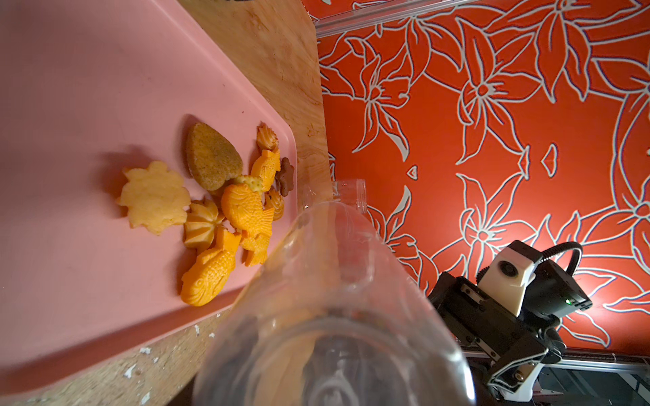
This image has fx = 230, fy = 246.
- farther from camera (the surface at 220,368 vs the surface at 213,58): surface at 213,58
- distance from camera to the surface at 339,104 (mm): 737
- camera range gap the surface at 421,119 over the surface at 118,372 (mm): 560
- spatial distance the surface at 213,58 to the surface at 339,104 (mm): 561
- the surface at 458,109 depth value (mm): 662
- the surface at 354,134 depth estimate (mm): 743
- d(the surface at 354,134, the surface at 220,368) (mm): 726
